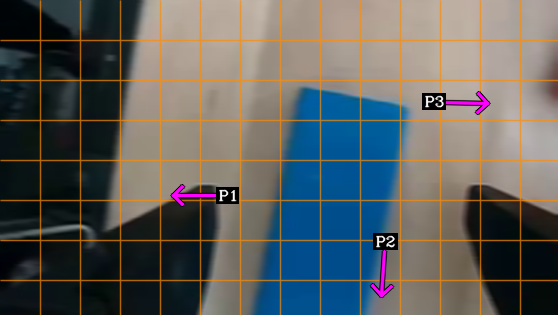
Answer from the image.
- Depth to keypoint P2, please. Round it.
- Approx. 13 cm.
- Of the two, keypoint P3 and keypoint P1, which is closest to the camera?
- Keypoint P3.
